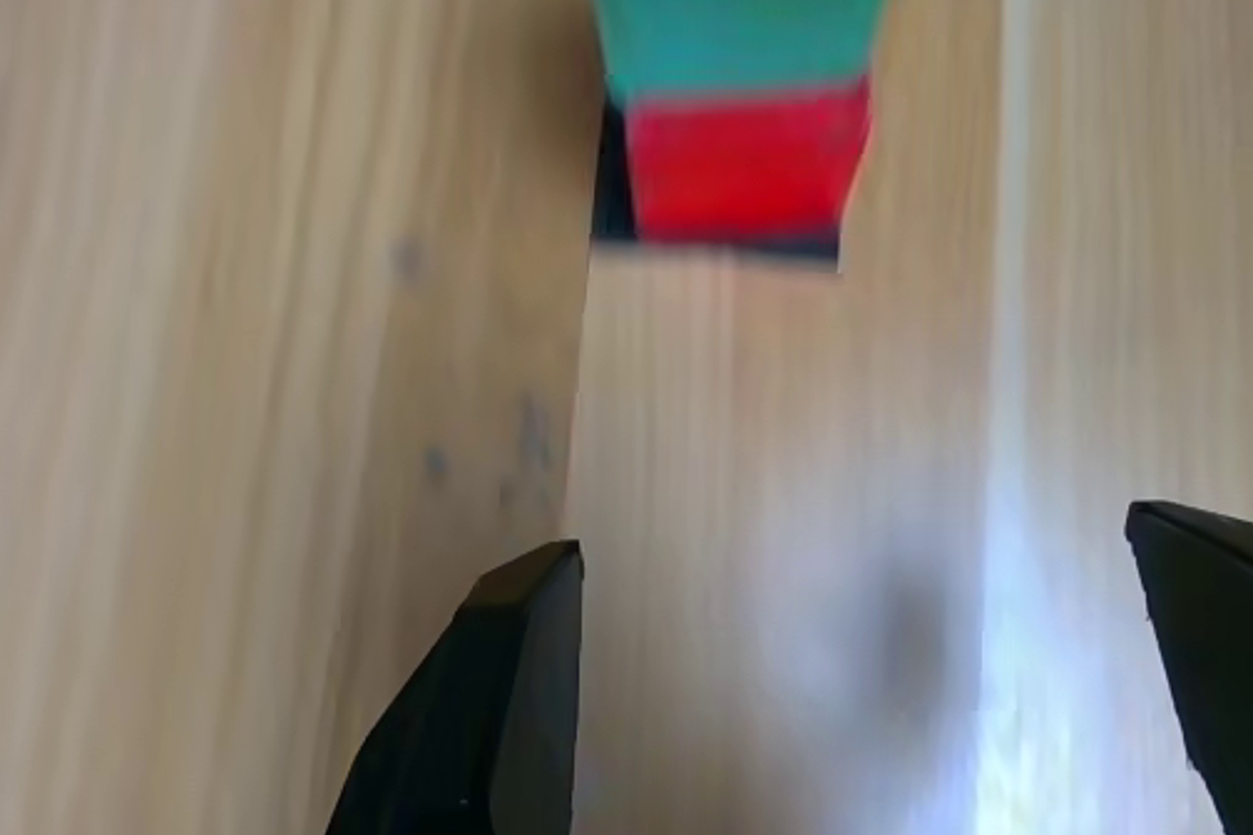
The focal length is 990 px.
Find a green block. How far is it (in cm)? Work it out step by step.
Position in the image: (702, 16)
Edge pixels: (598, 15), (876, 22)
Apparent size = sqrt((876 - 598)^2 + (22 - 15)^2) = 278 px
Real size: about 3.7 cm
Distance from the camera = focal length * real size / apparent size = 990 * 3.7 / 278 = 13.2 cm
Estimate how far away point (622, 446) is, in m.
0.196
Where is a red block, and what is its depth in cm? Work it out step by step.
Position in the image: (729, 170)
Edge pixels: (633, 179), (860, 156)
Apparent size = sqrt((860 - 633)^2 + (179 - 156)^2) = 228 px
Real size: about 3.9 cm
Distance from the camera = focal length * real size / apparent size = 990 * 3.9 / 228 = 16.9 cm
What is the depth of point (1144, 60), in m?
0.210
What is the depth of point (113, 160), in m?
0.197
